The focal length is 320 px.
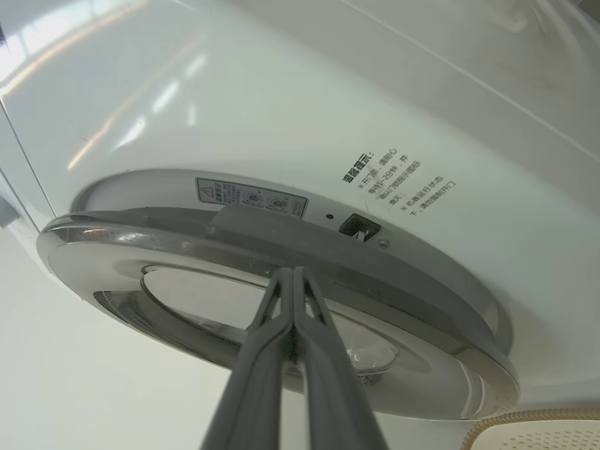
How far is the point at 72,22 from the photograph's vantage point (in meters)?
0.136

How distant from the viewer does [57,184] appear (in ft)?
0.766

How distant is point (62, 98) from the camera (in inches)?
6.67

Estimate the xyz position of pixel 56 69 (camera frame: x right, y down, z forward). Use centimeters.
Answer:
(-12.3, -7.9, 15.6)

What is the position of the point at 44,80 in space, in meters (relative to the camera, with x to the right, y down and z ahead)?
(-0.136, -0.077, 0.163)

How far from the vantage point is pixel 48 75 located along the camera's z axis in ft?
0.528

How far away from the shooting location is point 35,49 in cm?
15.0

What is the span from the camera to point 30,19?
0.139 m

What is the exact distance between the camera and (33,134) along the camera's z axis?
0.653ft

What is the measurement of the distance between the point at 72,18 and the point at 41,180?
15.6cm

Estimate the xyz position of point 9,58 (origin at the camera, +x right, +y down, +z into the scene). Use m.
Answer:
(-0.152, -0.088, 0.159)

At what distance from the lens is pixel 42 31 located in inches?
5.62

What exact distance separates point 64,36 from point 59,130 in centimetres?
6.6

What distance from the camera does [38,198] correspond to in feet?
0.856
